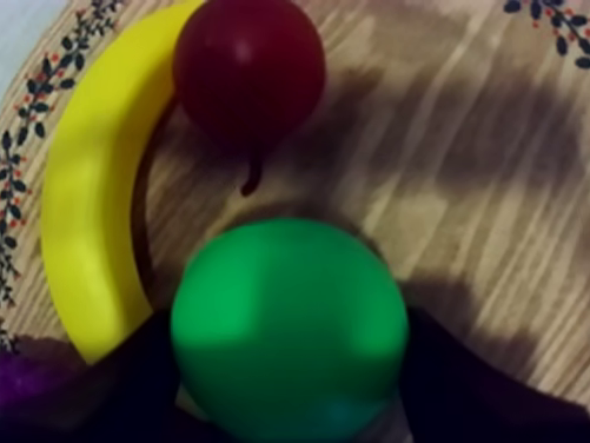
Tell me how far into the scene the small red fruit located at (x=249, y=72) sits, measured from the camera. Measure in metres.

0.120 m

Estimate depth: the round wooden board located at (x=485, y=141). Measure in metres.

0.146 m

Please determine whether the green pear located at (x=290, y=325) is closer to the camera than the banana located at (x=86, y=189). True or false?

true

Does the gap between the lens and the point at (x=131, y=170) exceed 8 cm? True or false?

true

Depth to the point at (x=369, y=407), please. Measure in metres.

0.105 m

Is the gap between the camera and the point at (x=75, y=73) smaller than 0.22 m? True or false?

true

